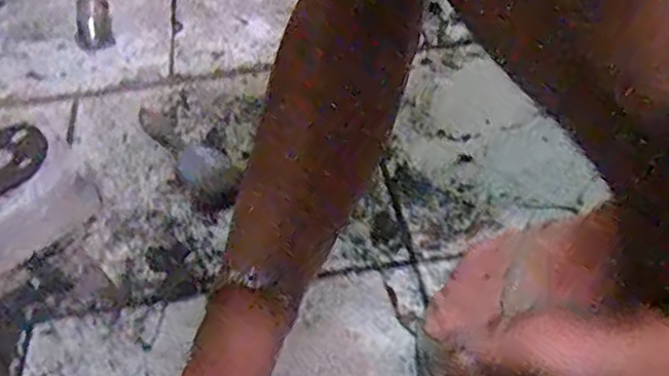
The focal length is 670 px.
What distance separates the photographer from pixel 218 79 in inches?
29.66

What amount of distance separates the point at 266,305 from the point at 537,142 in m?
0.368

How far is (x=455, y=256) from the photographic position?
55.0 cm

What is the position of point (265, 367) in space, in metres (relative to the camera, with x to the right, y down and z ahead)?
(-0.037, 0.097, 0.361)

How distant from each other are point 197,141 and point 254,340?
0.347 meters

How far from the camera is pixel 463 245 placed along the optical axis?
56.0 centimetres

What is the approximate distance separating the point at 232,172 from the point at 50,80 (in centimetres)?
30.9

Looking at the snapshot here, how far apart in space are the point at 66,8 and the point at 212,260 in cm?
52.2

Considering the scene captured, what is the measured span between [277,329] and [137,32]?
0.597 meters

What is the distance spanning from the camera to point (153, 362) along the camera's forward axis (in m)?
0.488

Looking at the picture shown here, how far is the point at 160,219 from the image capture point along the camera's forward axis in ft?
1.954

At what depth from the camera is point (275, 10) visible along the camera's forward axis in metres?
0.865

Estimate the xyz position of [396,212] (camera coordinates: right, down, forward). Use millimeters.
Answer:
(54, 21, 584)

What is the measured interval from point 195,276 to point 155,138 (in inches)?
7.86

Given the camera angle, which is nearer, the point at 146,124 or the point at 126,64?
the point at 146,124

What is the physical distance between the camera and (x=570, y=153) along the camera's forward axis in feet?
2.039

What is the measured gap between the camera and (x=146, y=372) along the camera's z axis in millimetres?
483

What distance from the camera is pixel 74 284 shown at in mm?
552

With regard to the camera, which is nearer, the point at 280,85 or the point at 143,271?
the point at 280,85

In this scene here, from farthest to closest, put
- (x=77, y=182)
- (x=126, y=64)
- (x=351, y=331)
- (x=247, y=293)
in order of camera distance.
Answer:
(x=126, y=64), (x=77, y=182), (x=351, y=331), (x=247, y=293)

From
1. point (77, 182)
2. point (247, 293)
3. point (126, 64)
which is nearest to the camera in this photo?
point (247, 293)

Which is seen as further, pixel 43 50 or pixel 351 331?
pixel 43 50

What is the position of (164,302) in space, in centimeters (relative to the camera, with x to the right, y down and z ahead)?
(-13.4, 9.1, 52.5)
